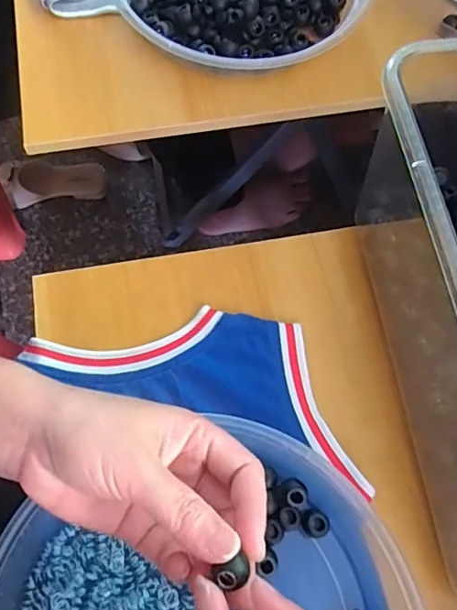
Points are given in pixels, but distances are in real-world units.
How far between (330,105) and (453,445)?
0.815ft

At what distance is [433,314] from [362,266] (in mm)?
69

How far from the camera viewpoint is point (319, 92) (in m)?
0.392

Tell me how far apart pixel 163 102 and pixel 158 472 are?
265 mm

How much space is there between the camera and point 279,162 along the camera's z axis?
0.955 metres

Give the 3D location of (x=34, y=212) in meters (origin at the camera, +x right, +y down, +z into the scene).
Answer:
(-0.357, -0.171, 0.920)

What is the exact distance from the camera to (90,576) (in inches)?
11.97

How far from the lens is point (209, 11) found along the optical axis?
0.380 metres

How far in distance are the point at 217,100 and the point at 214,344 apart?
18.1 centimetres

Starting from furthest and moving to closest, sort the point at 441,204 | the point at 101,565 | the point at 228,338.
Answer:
the point at 228,338 > the point at 101,565 > the point at 441,204

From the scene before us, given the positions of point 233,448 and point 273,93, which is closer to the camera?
point 233,448

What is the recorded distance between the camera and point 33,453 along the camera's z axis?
0.242 meters

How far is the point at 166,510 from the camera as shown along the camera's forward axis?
22.6cm

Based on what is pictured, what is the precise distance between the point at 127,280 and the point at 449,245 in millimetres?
213

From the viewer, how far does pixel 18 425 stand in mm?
243

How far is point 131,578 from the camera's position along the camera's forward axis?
0.307 m

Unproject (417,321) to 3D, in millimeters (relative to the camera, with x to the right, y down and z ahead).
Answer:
(115, 9, 337)

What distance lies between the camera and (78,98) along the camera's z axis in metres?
0.367

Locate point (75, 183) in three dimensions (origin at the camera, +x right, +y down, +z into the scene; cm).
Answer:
(-27.8, -22.1, 91.4)

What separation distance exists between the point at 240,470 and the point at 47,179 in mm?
777

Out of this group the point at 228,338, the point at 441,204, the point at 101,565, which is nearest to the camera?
the point at 441,204

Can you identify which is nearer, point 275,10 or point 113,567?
point 113,567

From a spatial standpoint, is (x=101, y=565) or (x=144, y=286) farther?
(x=144, y=286)
